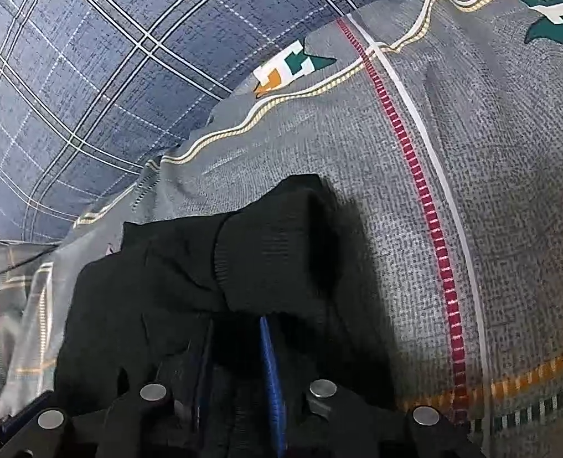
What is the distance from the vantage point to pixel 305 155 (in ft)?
0.603

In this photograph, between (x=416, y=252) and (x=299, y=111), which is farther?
(x=299, y=111)

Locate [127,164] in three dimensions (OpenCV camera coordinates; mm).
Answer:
(-185, -80, 377)

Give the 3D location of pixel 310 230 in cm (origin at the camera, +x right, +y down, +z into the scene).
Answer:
(1.1, 0.0, 12.6)

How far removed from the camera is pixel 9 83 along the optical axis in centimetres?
28.9

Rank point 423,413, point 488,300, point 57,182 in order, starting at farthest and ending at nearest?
point 57,182, point 488,300, point 423,413

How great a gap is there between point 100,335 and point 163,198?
0.470 feet

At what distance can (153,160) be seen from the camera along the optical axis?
0.339 metres

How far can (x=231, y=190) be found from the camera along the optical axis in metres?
0.210

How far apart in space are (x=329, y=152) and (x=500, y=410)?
0.141m

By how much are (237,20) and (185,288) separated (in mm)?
247

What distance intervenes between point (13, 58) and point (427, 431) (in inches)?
18.60

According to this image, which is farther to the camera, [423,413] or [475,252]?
[475,252]

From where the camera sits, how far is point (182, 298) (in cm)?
13.5

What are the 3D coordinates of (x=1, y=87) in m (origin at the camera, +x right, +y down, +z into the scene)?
(-0.341, -0.184, 0.291)

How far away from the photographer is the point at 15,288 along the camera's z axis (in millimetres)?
423

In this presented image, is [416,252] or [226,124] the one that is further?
[226,124]

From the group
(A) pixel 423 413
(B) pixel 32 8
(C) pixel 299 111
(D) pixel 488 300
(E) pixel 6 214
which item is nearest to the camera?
(A) pixel 423 413

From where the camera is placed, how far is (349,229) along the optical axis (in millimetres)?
145

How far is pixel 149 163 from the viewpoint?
1.116 ft

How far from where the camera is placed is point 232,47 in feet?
0.933

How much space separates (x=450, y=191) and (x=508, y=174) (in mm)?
25

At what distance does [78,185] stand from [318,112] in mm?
350
